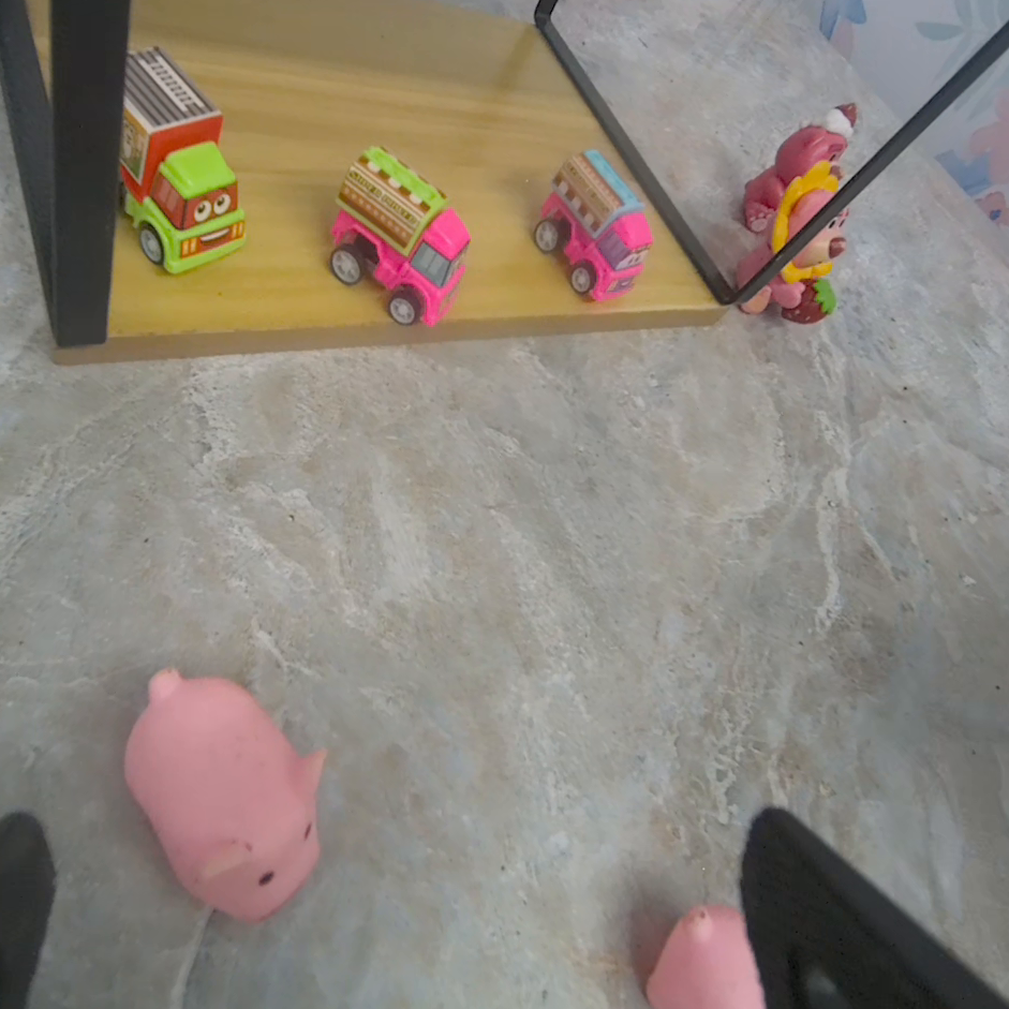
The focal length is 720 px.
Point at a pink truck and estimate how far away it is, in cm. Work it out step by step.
Location: (596, 220)
Endpoints: (553, 181), (636, 279)
Size in the image = sqrt((636 - 553)**2 + (279 - 181)**2) = 128 px
Physical size ~ 5.0 cm
Depth = focal length * physical size / size in the image = 720 * 5.0 / 128 = 28.1 cm
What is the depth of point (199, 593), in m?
0.186
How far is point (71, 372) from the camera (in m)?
0.203
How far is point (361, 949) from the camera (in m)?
0.160
